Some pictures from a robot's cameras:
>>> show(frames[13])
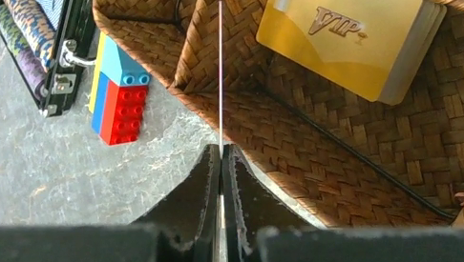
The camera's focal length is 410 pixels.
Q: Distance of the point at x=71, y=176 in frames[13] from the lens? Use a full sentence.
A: The distance between the camera and the point at x=71, y=176 in frames[13] comes out to 54.8 centimetres.
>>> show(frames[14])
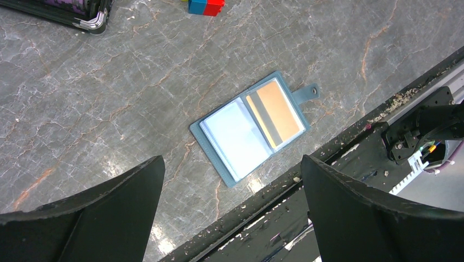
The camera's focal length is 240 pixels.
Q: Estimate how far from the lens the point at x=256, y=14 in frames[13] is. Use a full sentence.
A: From where the picture was taken, the point at x=256, y=14 in frames[13] is about 24.2 centimetres away.
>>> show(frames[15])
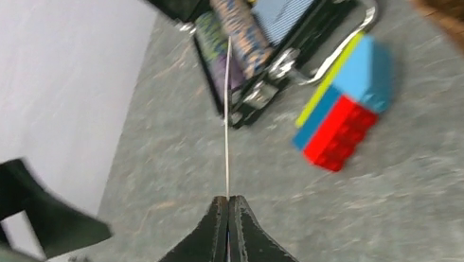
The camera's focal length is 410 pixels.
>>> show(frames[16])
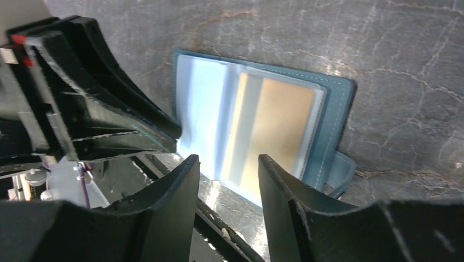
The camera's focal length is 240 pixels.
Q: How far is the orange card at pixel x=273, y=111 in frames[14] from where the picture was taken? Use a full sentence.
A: Looking through the camera, the orange card at pixel x=273, y=111 in frames[14] is about 34.7 centimetres away.
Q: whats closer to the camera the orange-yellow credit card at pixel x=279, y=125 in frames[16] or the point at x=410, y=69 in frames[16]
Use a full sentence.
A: Of the orange-yellow credit card at pixel x=279, y=125 in frames[16] and the point at x=410, y=69 in frames[16], the camera is closer to the point at x=410, y=69 in frames[16].
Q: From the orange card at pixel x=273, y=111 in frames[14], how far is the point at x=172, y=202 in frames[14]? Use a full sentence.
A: The orange card at pixel x=273, y=111 in frames[14] and the point at x=172, y=202 in frames[14] are 18.8 centimetres apart.
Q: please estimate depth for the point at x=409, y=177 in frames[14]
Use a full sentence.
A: The depth of the point at x=409, y=177 in frames[14] is 44.0 centimetres.
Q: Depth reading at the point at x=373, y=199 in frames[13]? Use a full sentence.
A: The point at x=373, y=199 in frames[13] lies at roughly 19.8 centimetres from the camera.
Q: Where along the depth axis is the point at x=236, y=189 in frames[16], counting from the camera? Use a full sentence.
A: The camera is separated from the point at x=236, y=189 in frames[16] by 19.7 centimetres.
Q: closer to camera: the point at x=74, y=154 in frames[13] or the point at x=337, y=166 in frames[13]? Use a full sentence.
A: Between the point at x=74, y=154 in frames[13] and the point at x=337, y=166 in frames[13], the one closer to the camera is the point at x=337, y=166 in frames[13].
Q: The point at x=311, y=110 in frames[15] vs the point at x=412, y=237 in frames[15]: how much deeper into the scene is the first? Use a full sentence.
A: With the point at x=412, y=237 in frames[15] set to zero depth, the point at x=311, y=110 in frames[15] sits at 7.9 centimetres.
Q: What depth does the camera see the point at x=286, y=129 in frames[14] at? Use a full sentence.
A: The estimated depth of the point at x=286, y=129 in frames[14] from the camera is 35.4 centimetres.
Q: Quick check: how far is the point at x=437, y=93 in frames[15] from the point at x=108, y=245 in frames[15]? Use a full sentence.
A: The estimated distance from the point at x=108, y=245 in frames[15] to the point at x=437, y=93 in frames[15] is 59.7 centimetres.
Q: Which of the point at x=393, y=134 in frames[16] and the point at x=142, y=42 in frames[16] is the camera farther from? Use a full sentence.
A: Measured from the camera, the farther of the point at x=393, y=134 in frames[16] and the point at x=142, y=42 in frames[16] is the point at x=142, y=42 in frames[16].
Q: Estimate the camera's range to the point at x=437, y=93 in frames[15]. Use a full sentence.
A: The point at x=437, y=93 in frames[15] sits 31.1 centimetres from the camera.
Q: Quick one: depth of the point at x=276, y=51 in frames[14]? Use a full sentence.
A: The point at x=276, y=51 in frames[14] appears at a camera distance of 36.0 centimetres.
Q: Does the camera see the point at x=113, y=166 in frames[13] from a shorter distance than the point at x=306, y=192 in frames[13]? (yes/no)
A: no
